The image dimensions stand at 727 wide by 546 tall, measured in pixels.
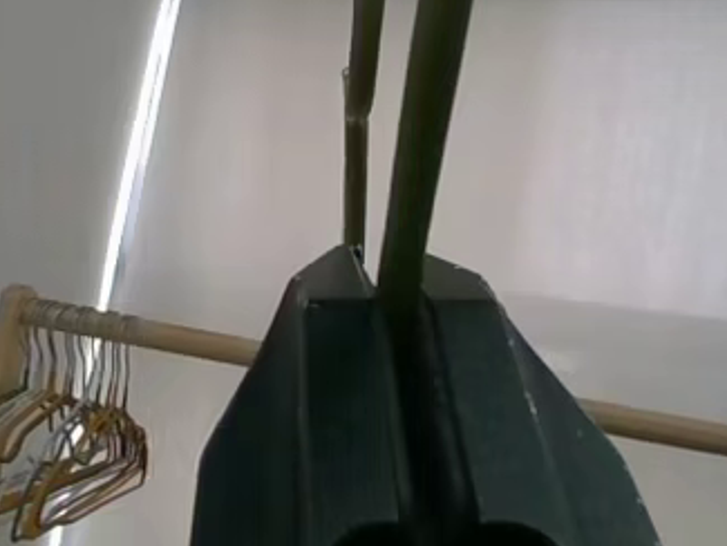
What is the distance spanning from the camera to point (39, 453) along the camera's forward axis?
0.843 meters

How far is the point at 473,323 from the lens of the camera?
0.076 m

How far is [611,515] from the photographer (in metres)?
0.067

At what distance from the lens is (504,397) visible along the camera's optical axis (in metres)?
0.070

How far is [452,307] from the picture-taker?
77 mm

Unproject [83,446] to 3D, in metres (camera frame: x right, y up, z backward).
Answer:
(-0.280, -0.173, -0.882)

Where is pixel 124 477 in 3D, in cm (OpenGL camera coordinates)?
(-25.8, -22.0, -95.4)

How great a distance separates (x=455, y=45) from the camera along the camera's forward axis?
0.236ft

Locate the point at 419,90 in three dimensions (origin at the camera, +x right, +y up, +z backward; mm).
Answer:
(5, 16, -76)

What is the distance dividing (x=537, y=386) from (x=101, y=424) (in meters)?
0.893

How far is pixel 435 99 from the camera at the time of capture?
76 millimetres

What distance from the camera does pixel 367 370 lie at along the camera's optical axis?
7.1 cm

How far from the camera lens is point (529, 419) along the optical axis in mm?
69
